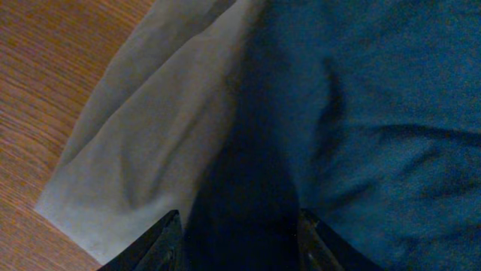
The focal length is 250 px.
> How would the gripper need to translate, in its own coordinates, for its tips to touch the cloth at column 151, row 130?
4.6 cm to the left; 1.9 cm up; 4.4 cm forward
